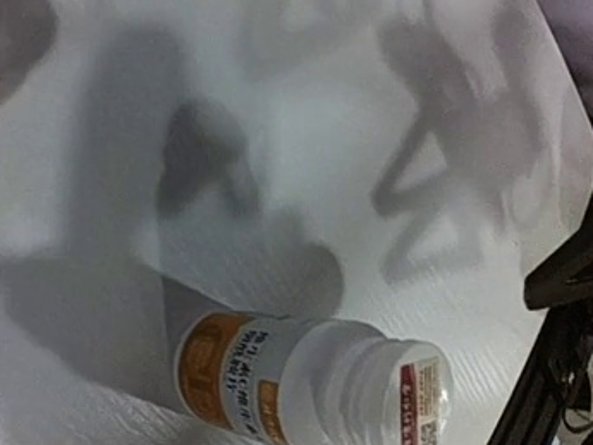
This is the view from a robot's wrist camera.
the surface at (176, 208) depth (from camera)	0.236m
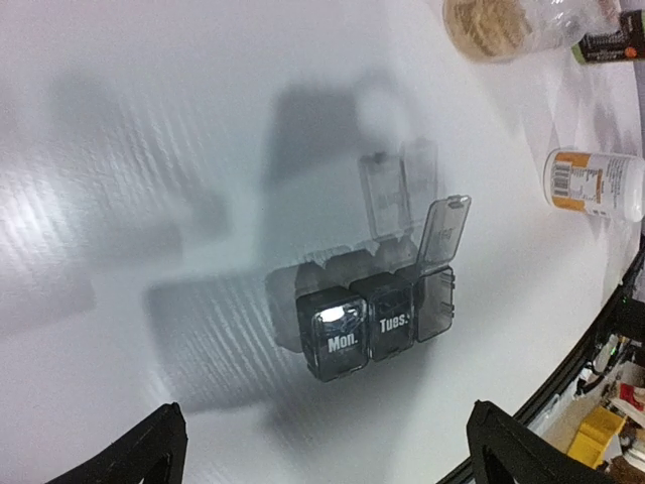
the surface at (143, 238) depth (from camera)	0.127m
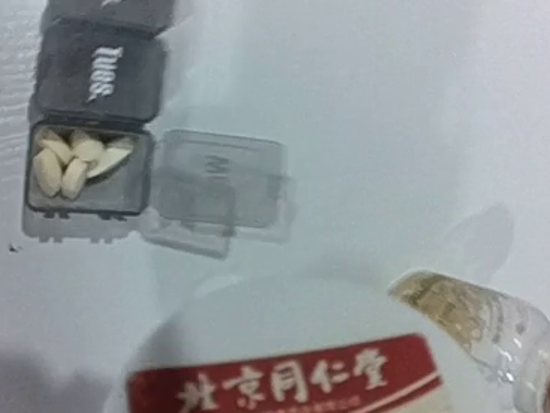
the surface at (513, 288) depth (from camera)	0.296m
